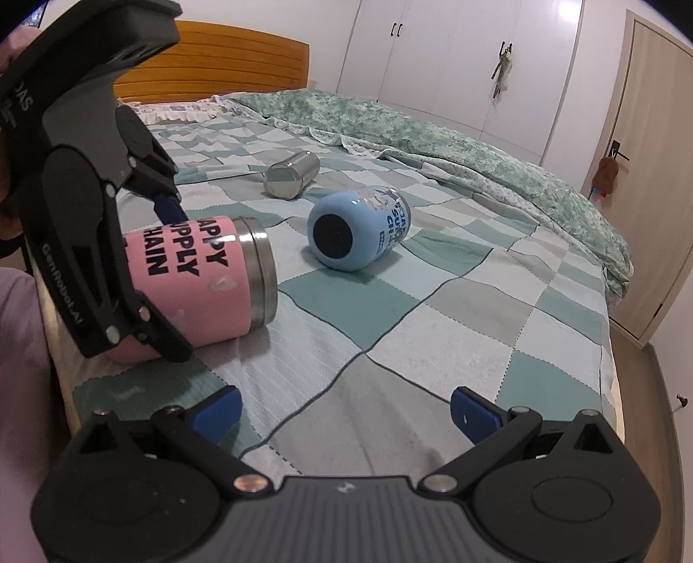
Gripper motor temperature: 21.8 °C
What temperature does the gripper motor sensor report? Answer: The gripper motor temperature is 21.8 °C.
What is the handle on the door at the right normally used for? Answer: Opening and closing the door
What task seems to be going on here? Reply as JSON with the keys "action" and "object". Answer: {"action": "gripping", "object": "pink cylindrical container"}
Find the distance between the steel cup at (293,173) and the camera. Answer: About 46.1 cm
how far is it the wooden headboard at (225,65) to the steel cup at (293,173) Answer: About 166.3 cm
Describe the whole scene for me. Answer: This is a bedroom with a bed covered in checked green, grey and white bedding, with white cupboards and a door behind it. A black gripper at the left is around a pink cylindrical container, while a blue one and a silver one lie on their sides on the bed. Another dark gripper with blue tips is at the bottom of the view.
